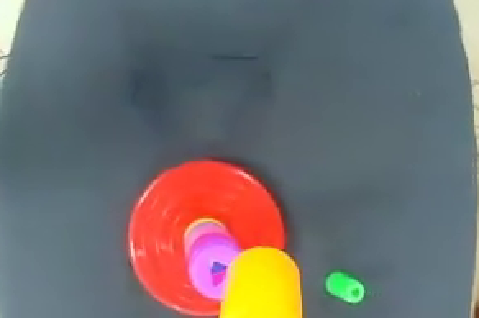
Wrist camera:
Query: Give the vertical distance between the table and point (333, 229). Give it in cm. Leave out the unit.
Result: 0.0
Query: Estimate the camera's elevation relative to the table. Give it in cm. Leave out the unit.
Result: 38.7
